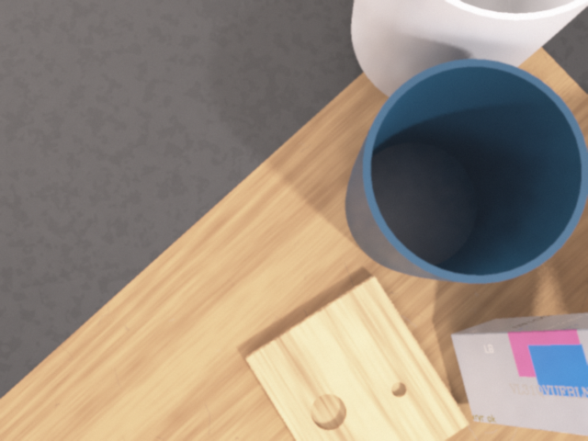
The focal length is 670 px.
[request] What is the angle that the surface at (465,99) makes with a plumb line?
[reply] ~1 deg
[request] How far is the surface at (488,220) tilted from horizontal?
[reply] ~88 deg
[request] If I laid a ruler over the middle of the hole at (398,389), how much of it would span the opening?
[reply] ~0.3 inches
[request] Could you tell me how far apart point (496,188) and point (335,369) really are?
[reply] ~4.7 inches
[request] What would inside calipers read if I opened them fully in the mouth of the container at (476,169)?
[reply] ~2.8 inches
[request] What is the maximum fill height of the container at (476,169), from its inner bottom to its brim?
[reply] ~4.9 inches
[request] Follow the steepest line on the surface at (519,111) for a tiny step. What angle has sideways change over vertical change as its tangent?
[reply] ~0 deg
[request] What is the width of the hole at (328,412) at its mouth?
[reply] ~0.7 inches
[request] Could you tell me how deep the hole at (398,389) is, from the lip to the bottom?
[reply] ~0.2 inches
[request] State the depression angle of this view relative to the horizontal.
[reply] ~86 deg
